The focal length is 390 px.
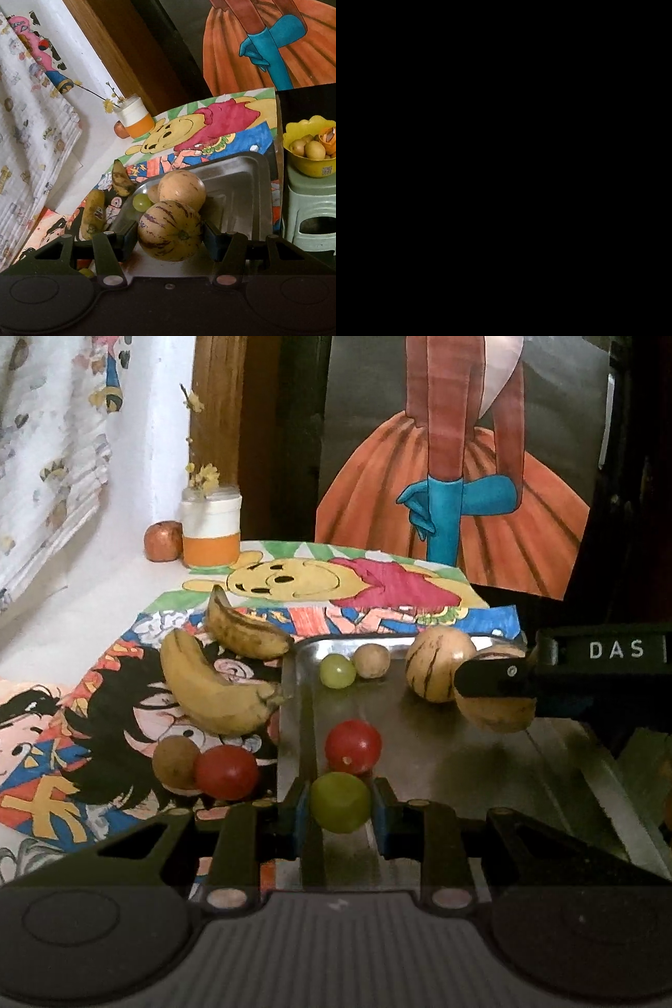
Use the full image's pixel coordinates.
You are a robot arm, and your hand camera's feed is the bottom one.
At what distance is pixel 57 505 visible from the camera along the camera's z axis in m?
0.28

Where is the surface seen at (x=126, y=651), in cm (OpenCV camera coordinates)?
(-17.9, -1.9, 29.3)

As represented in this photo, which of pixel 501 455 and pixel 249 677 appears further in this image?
pixel 501 455

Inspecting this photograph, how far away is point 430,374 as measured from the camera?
0.56 meters

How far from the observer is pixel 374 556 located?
54.4 cm

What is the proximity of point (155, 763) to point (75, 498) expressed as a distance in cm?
32.9

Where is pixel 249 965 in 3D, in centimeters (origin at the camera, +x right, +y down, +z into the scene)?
(-1.2, 4.0, 4.1)

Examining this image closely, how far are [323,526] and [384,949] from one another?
0.79 m

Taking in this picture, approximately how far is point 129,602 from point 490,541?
0.69 metres

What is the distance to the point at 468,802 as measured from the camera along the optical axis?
19.1 centimetres

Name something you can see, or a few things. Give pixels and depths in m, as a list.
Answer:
- striped melon [493, 712]: 0.191 m
- green grape [340, 801]: 0.131 m
- steel tray [439, 750]: 0.225 m
- picture-covered worktop [77, 605]: 0.366 m
- red tomato [353, 746]: 0.194 m
- brown round fruit [176, 762]: 0.177 m

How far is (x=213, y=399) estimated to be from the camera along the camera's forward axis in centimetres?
43.6

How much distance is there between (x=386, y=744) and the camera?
0.23m

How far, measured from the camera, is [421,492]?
2.291ft

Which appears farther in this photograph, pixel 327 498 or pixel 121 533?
pixel 327 498

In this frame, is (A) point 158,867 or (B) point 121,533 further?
(B) point 121,533

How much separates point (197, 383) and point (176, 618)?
0.39m

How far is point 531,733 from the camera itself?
0.24 metres
